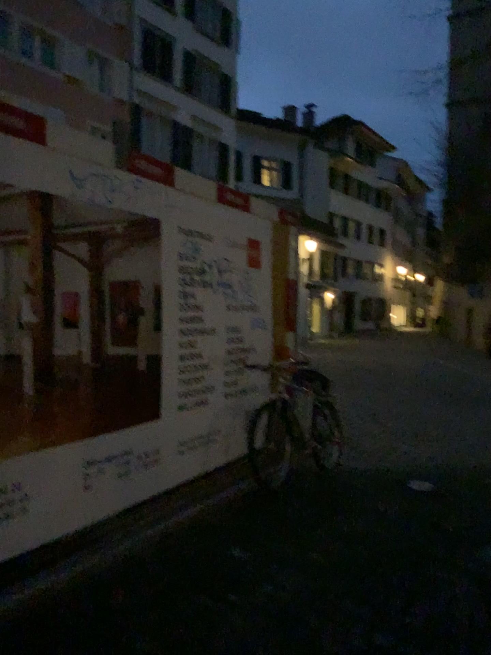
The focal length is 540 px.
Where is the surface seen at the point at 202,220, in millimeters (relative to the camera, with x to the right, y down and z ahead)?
(-303, -716, 3869)

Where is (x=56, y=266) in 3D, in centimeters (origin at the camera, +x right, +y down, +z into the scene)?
(-97, -28, 279)

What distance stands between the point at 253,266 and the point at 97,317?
1.75 m

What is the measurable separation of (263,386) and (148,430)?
4.82ft

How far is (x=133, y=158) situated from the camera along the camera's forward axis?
3365 mm

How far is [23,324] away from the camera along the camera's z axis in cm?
257

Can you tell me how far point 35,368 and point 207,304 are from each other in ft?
5.13

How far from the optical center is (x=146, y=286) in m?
3.35

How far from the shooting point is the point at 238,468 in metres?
4.37

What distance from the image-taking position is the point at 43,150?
2.72m

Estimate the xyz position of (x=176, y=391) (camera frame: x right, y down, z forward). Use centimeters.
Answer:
(-46, 48, 368)

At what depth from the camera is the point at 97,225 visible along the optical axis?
120 inches

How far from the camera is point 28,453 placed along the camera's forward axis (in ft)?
8.63

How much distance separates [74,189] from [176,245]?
935 mm

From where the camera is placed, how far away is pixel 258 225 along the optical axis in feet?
14.7

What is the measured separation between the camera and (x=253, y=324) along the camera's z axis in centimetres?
448
